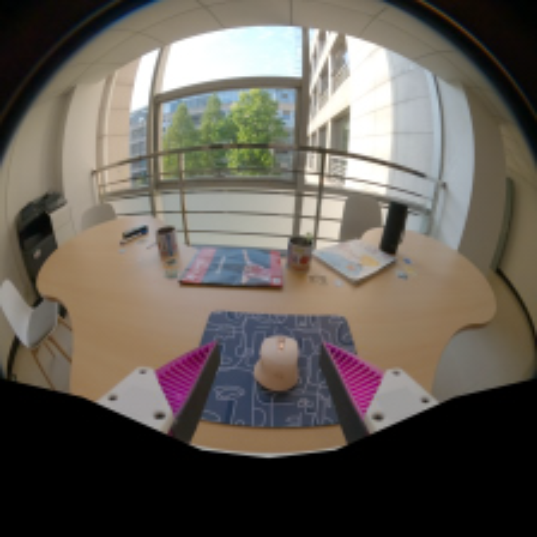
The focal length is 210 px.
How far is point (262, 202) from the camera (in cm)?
192.6
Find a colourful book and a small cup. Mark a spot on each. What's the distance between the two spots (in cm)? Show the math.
Colourful book: pixel (238, 267), depth ≈ 61.7 cm
Small cup: pixel (298, 248), depth ≈ 58.0 cm
Offset in the image plane ≈ 18.0 cm
Depth offset = 61.7 − 58.0 = 3.7 cm
Total distance = √(offset in the image plane² + depth offset²) = √(18.0² + 3.7²) = 18.4 cm
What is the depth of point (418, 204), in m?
1.791
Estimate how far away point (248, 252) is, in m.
0.696
